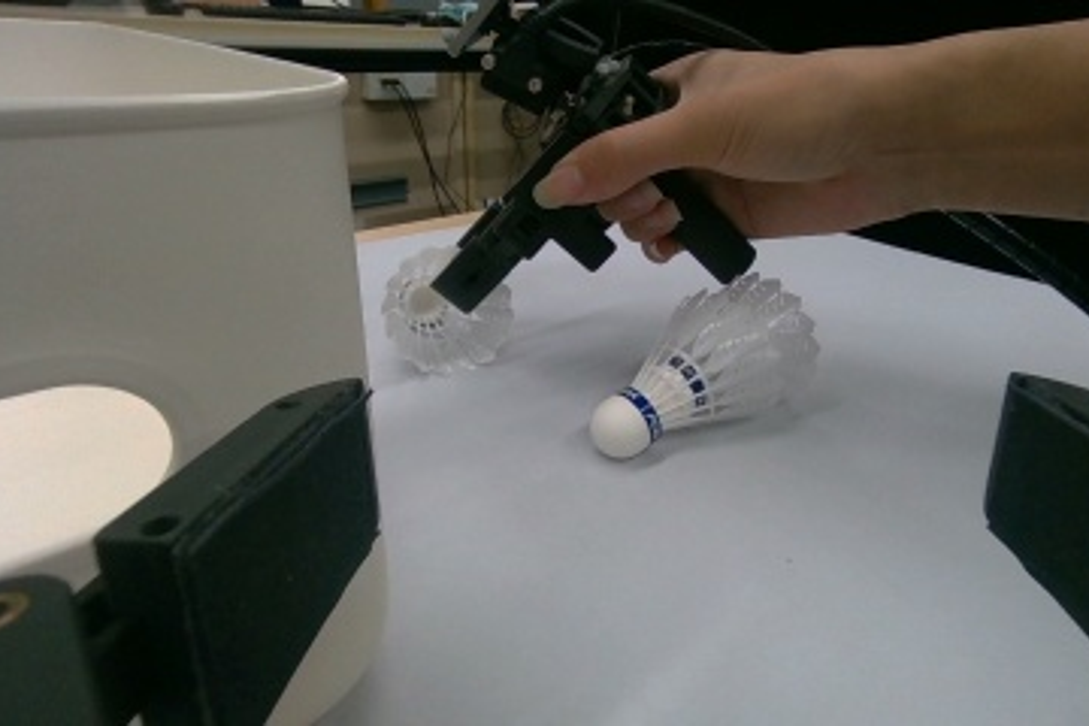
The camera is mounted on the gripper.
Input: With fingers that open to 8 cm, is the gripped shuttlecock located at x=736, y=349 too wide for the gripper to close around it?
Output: No
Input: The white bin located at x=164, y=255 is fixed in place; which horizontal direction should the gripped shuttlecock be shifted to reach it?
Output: Left
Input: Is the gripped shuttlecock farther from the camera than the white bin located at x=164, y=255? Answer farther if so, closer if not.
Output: Farther
